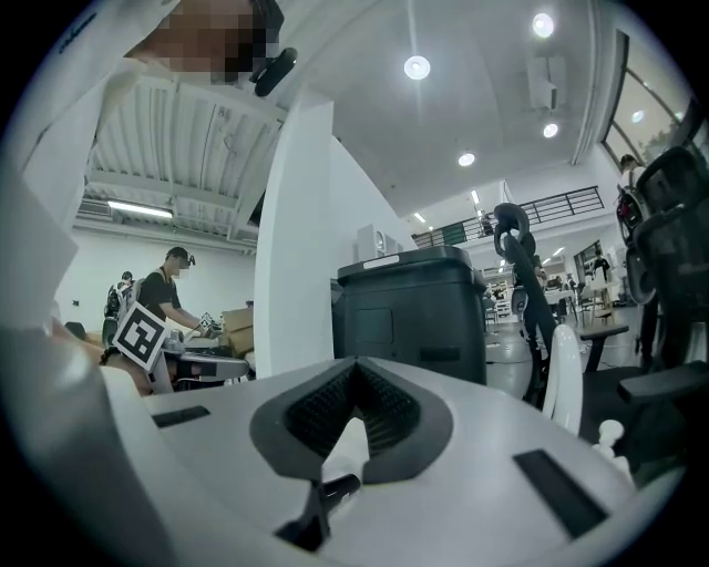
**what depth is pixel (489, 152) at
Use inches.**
About 134.9 inches

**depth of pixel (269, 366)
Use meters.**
About 0.454 meters

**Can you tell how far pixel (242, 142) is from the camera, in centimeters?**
About 138.1 centimeters

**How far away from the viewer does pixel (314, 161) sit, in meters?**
About 0.696 meters

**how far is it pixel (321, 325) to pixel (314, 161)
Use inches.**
About 29.4 inches

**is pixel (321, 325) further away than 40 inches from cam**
No

